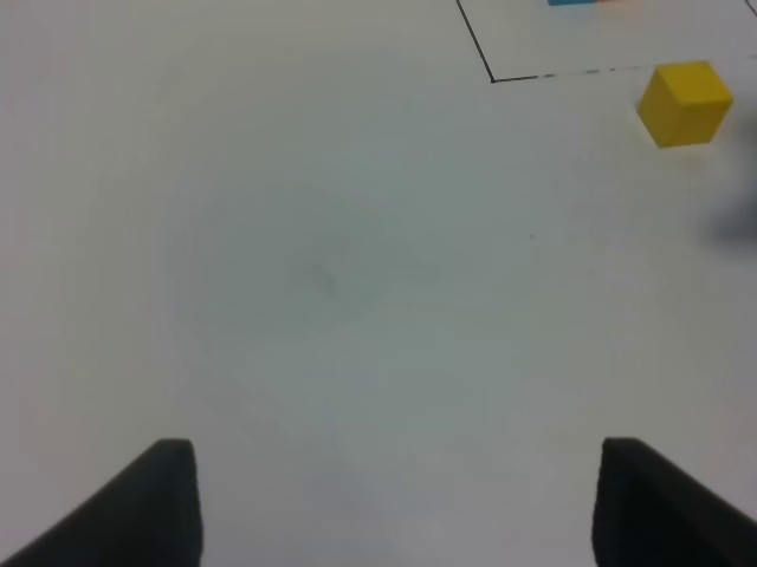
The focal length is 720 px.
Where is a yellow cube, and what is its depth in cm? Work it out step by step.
Position in the image: (685, 104)
Edges: (636, 109), (732, 98)
Size in pixels = √((732 − 636)² + (109 − 98)²) = 97 px
Physical size ≈ 6.0 cm
Depth = focal length × physical size ÷ size in pixels = 720 × 6.0 ÷ 97 = 44.5 cm
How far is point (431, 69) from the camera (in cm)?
51.6
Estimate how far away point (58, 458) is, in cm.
35.3
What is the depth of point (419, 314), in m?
0.402
